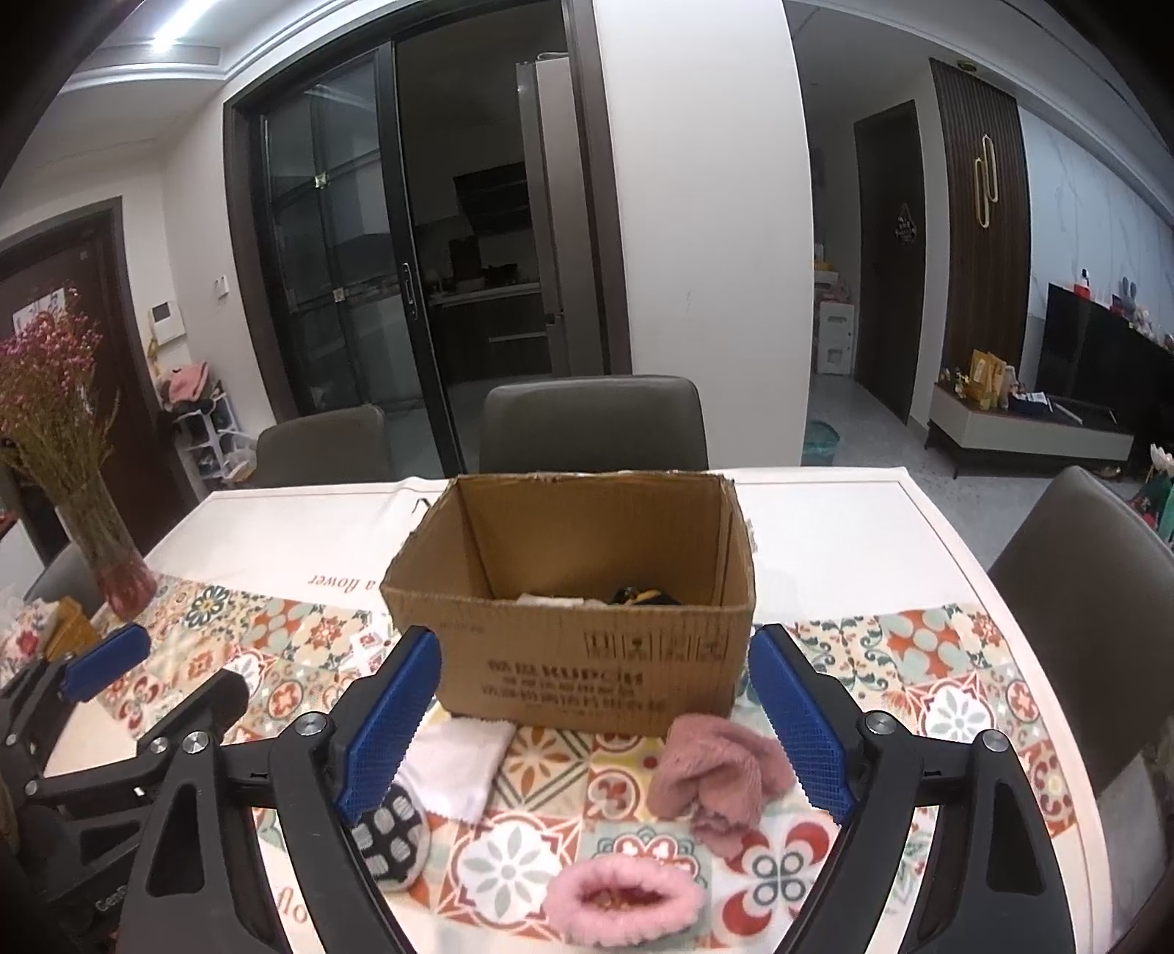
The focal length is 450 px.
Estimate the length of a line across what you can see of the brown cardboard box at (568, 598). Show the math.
True span ≈ 20.1 cm
Edge pixels: (566, 728), (570, 475)
Apparent span = √((570 - 566)² + (728 - 475)²) = 253 px
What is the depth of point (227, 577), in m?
0.534
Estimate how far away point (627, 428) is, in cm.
71.4
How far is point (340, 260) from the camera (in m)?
1.360
